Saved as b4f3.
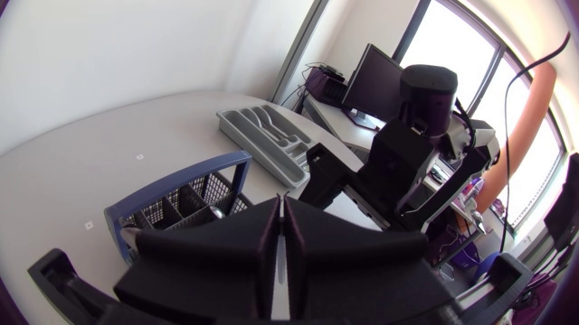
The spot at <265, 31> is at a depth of 39.6 inches.
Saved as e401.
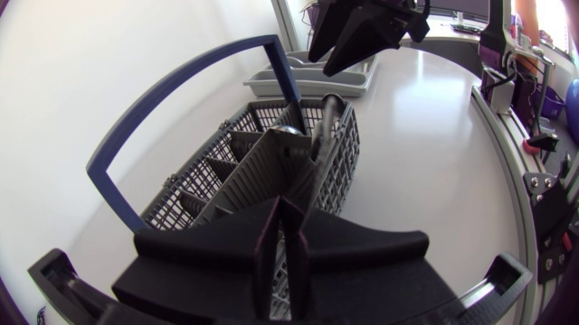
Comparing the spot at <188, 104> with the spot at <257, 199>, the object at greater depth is the spot at <188, 104>.
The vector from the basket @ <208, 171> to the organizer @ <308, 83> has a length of 13.4 inches.
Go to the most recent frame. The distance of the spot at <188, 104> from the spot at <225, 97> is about 6.2 inches.
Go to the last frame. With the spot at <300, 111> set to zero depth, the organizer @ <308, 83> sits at 8.9 inches.
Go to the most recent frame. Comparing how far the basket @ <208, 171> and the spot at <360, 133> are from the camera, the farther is the spot at <360, 133>.
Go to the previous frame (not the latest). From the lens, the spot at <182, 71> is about 28.8 inches away.
